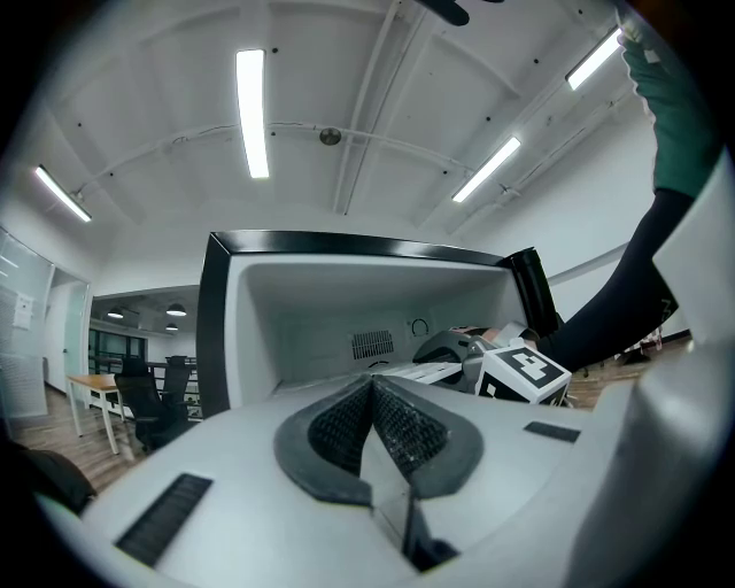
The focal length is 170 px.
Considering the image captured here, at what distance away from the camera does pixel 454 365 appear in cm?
19.7

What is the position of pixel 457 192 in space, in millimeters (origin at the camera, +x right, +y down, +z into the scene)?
(1243, -1431, 2075)

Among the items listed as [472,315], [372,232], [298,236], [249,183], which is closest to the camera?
[298,236]

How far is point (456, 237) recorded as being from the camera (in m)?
3.86

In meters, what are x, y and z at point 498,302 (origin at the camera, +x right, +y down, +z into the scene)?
(0.227, 0.016, 0.261)

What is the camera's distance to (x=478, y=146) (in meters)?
1.83

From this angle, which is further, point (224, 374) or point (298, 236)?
point (298, 236)

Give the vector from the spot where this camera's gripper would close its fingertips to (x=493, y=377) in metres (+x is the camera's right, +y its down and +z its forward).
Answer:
(0.098, 0.018, 0.011)

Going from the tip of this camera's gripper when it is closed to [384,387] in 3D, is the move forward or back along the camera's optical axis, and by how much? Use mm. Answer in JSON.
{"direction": "back", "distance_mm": 20}

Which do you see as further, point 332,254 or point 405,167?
point 405,167

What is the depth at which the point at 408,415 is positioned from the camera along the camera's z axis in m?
0.07

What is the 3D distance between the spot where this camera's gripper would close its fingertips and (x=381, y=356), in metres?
0.24

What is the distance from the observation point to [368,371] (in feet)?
0.98

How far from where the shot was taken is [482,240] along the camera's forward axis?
10.686 ft

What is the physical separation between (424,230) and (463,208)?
37.01 inches

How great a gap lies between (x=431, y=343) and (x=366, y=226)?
10.409 feet

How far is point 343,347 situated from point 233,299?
24.2 centimetres

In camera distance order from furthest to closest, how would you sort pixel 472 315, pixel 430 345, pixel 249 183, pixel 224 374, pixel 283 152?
1. pixel 249 183
2. pixel 283 152
3. pixel 472 315
4. pixel 430 345
5. pixel 224 374

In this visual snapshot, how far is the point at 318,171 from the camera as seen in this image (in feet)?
7.36

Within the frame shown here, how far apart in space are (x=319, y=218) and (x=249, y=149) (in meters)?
1.75

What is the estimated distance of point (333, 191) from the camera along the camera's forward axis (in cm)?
265.3

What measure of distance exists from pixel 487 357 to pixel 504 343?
0.05m

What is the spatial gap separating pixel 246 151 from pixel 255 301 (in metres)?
1.89

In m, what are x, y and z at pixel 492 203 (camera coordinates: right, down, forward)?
(2.318, -1.702, 2.644)

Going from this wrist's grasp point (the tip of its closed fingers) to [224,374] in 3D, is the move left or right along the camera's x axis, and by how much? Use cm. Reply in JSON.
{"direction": "left", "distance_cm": 9.8}

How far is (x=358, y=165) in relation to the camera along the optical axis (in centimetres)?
208.1

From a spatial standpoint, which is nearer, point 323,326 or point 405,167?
point 323,326
